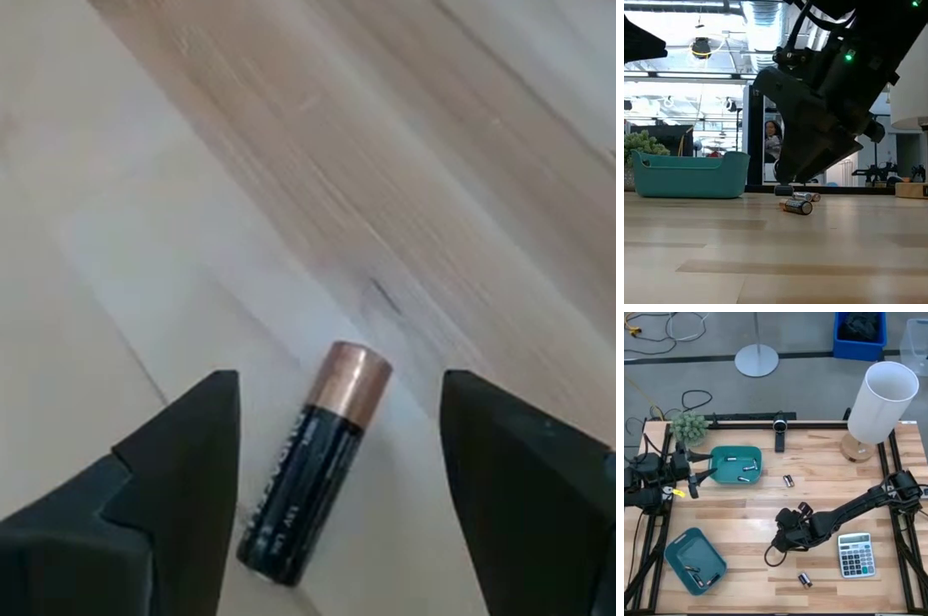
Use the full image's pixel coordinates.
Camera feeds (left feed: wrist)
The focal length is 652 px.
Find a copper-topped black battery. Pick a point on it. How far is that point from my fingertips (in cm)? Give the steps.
Where the fingertips would meet: at (340, 400), depth ~ 10.9 cm
Copper-topped black battery: at (309, 464), depth ~ 12.8 cm
Forward = object depth - fingertip depth = 12.8 - 10.9 = 1.9 cm
Right of the fingertips ~ -0.4 cm
Down from the fingertips ~ 1.6 cm
Total distance = sqrt(forward**2 + right**2 + down**2) = sqrt(1.9**2 + (-0.4)**2 + 1.6**2) = 2.5 cm
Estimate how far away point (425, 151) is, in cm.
16.3
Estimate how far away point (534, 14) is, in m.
0.18
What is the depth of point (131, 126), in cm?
16.5
